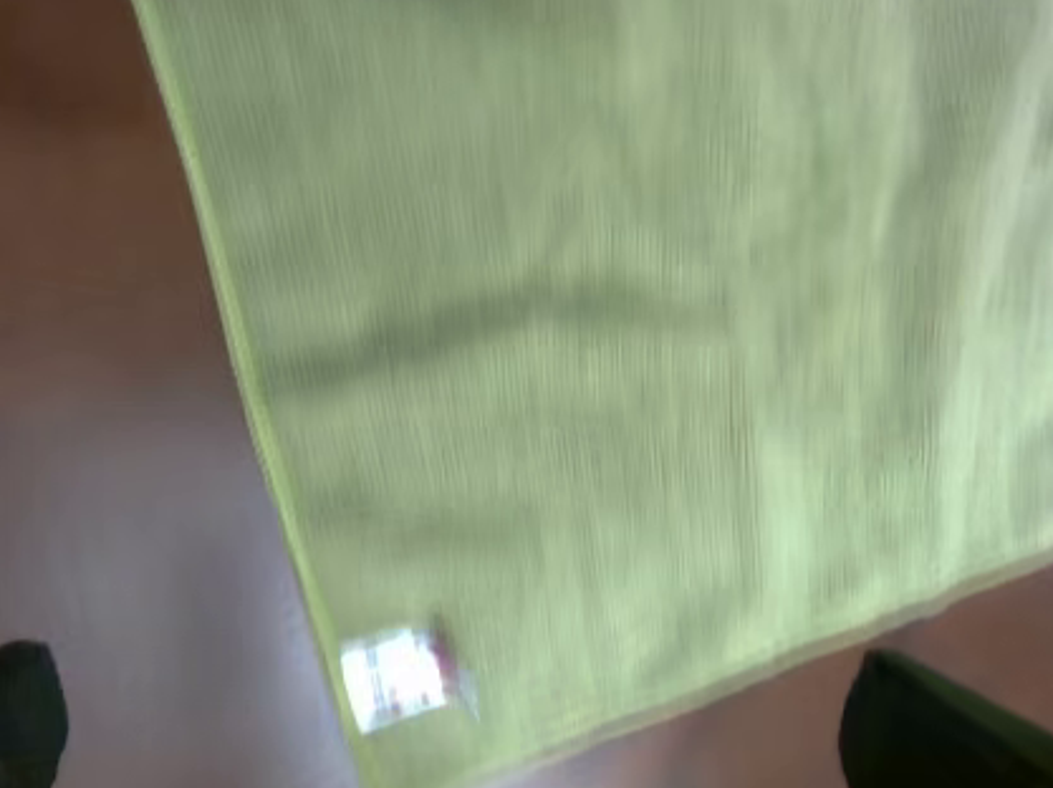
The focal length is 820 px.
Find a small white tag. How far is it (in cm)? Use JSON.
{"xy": [392, 662], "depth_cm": 24.5}
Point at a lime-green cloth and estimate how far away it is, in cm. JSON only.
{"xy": [672, 208], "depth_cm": 22.9}
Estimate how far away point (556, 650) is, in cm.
26.0
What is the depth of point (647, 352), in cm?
23.9
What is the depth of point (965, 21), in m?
0.238
